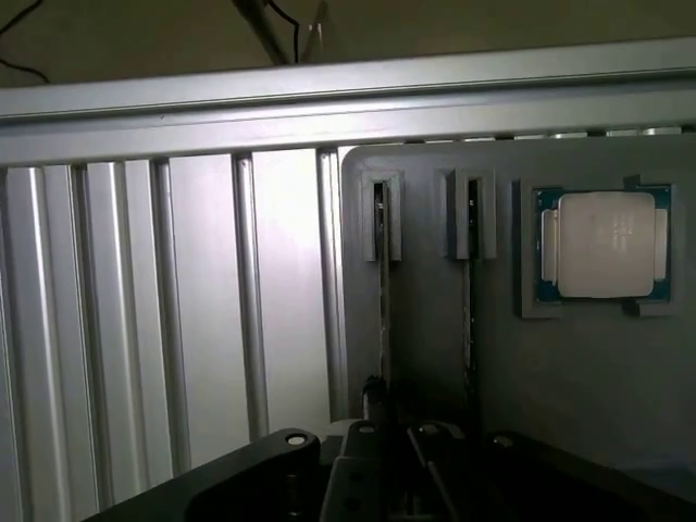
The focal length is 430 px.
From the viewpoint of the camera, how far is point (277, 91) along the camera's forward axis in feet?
0.633

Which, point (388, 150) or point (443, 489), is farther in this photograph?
point (388, 150)

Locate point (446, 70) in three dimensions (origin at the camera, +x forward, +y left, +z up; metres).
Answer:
(0.188, -0.044, 0.087)

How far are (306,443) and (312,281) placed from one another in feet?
0.340

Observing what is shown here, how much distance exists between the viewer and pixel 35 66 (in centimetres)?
110.1

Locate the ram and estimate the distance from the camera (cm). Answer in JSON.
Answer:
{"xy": [383, 295], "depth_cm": 17.2}

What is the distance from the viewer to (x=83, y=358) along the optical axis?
0.205 m

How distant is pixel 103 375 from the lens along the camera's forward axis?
8.10 inches

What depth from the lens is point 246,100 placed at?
19.4cm

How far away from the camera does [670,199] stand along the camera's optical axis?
6.69 inches

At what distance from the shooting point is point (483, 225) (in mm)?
166

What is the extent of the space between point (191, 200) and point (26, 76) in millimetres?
1270

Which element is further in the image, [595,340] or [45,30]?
[45,30]

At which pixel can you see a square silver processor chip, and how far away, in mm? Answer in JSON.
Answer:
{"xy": [604, 245], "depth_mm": 169}

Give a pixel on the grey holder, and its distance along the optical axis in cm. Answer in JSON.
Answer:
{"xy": [435, 360], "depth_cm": 18.6}

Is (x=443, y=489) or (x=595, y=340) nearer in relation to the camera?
(x=443, y=489)

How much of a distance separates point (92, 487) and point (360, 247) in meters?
0.177

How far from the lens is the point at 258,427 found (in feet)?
0.664

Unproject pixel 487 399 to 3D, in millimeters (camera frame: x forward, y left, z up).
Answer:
(187, -62, -59)

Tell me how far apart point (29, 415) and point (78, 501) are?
49 mm
